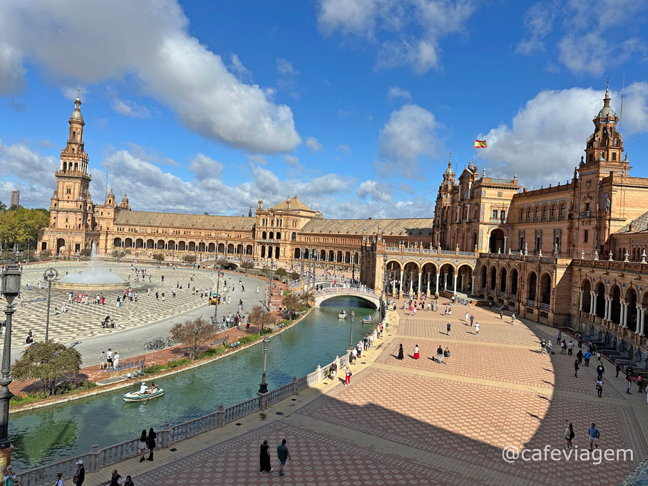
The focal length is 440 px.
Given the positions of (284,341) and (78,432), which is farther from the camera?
(284,341)

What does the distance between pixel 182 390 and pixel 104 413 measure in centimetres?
506

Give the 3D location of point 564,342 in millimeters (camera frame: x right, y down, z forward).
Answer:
(18995, 7916, 34991)

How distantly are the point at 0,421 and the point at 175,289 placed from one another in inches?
2265

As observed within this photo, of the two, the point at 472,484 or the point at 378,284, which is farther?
the point at 378,284

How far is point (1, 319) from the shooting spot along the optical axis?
4058cm

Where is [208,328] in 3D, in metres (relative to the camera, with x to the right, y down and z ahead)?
(-8.78, 6.55, 33.41)

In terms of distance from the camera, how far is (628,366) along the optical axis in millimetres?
29972

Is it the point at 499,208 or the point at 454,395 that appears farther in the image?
the point at 499,208

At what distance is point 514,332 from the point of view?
1670 inches

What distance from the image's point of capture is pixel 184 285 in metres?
74.5

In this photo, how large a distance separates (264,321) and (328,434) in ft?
86.7

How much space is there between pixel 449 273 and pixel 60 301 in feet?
180

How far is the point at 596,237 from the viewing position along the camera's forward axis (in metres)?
48.0

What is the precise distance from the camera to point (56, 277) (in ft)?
227

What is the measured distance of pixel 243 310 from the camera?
53.7m

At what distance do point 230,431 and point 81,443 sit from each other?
7.63 metres

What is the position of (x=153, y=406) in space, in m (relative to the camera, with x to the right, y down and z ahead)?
(-9.60, 9.24, 24.74)

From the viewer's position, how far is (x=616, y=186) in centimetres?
4584

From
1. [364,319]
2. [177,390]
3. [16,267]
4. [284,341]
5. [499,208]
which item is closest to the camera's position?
[16,267]

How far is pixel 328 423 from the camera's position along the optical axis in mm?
19637

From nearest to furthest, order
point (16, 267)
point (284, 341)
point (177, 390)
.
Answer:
point (16, 267) → point (177, 390) → point (284, 341)

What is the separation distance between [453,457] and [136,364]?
21.8 m
